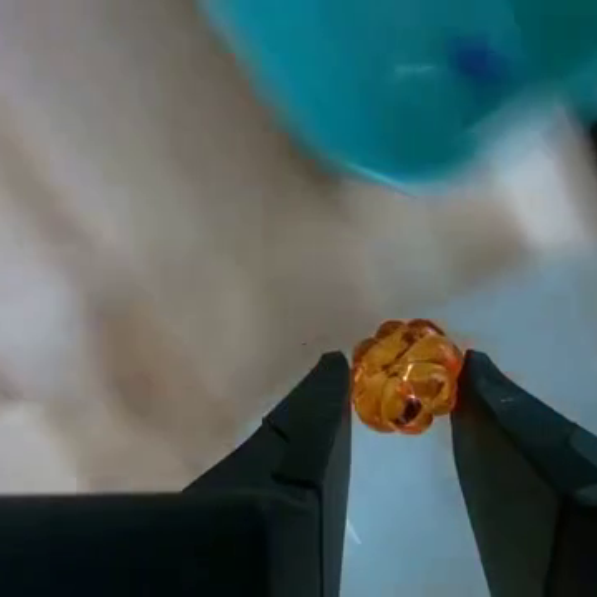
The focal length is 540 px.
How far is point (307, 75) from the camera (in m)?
0.220
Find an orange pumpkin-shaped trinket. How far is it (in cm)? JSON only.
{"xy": [403, 378], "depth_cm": 9.8}
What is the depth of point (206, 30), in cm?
21.0
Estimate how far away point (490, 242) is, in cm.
25.4
